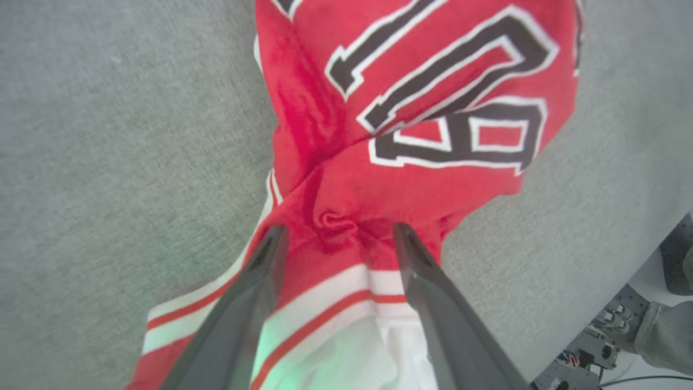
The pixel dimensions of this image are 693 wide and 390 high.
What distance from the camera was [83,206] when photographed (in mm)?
109

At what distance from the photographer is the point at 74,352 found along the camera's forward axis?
106 millimetres

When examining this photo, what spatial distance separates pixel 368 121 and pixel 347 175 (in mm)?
21

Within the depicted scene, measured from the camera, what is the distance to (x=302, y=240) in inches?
4.19

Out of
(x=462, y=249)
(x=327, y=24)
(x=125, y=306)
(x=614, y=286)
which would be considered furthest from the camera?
(x=614, y=286)

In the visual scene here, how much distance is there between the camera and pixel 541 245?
0.168 metres

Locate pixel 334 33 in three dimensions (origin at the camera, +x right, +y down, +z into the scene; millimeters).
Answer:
(-3, -48, 83)

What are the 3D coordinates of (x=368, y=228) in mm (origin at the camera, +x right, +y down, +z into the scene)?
(10, 17, 106)

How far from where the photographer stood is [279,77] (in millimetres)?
95

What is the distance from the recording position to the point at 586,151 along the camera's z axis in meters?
0.181

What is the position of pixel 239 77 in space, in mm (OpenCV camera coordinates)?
(-50, -52, 126)

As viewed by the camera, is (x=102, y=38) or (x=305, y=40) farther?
(x=102, y=38)

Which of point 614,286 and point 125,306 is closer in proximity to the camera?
point 125,306

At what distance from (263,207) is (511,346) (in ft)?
0.569

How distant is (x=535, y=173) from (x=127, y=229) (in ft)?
0.731

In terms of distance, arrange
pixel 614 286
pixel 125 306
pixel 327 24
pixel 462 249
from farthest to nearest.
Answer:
pixel 614 286, pixel 462 249, pixel 125 306, pixel 327 24

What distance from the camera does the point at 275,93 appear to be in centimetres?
9.8

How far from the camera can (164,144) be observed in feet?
0.386

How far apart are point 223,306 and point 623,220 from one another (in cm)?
27.1

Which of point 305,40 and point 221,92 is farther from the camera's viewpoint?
point 221,92

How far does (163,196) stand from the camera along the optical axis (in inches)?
4.57

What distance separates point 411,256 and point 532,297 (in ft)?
0.458

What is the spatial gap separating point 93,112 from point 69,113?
0.40 inches
